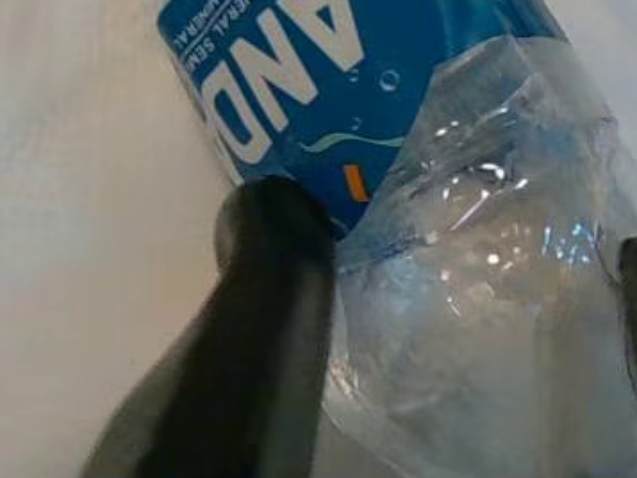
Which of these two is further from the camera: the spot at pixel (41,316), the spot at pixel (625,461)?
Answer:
the spot at pixel (41,316)
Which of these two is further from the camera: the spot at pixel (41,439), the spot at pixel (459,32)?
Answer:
the spot at pixel (41,439)
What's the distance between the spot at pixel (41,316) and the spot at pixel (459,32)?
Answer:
8.5 cm
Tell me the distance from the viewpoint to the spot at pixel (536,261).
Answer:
9.9 cm
